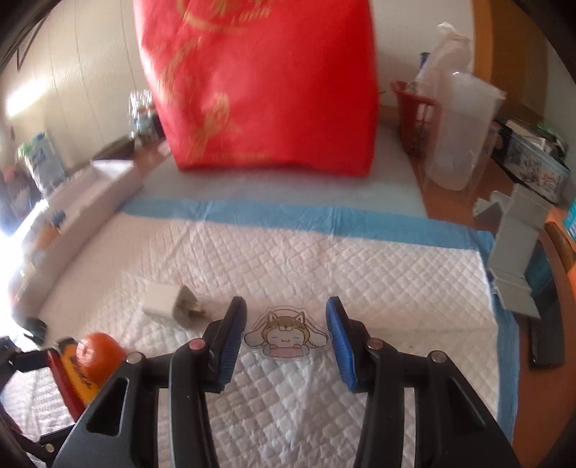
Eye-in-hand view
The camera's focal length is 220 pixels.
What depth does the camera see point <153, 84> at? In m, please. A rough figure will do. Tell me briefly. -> Somewhere near 0.18 meters.
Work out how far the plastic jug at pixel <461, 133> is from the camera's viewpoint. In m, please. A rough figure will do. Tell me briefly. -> The camera is 0.16 meters from the plastic jug at pixel <461, 133>.
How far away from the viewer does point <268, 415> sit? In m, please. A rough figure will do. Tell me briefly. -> Somewhere near 0.09 meters.
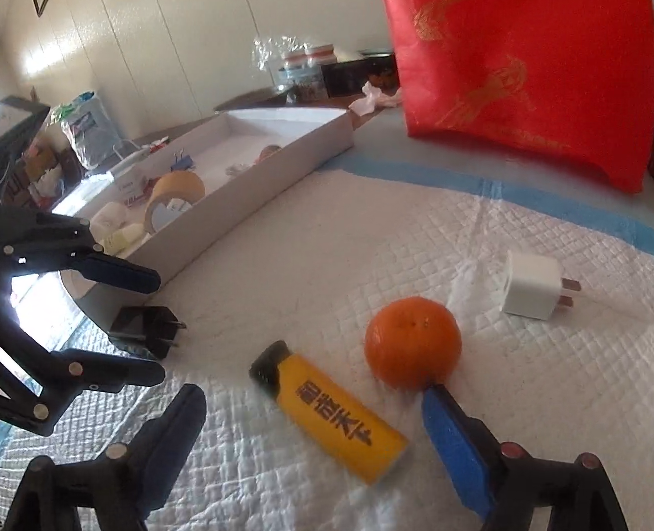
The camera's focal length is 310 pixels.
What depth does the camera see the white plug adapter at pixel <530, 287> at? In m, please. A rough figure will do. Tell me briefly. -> Somewhere near 0.12 meters.
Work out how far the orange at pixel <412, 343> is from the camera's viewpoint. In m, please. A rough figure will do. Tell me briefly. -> The camera is 0.11 meters from the orange at pixel <412, 343>.
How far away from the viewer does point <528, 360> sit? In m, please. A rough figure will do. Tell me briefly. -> Somewhere near 0.12 meters.
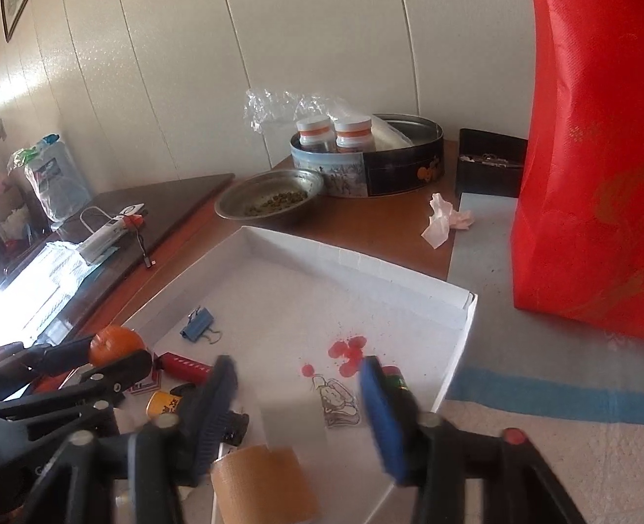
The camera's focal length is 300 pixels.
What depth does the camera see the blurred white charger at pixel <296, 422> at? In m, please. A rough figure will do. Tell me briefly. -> Somewhere near 0.11 meters.
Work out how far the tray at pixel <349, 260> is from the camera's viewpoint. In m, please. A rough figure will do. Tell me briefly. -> The camera is 0.26 meters from the tray at pixel <349, 260>.
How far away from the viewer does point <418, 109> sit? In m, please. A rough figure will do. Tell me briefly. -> Somewhere near 0.55 meters.
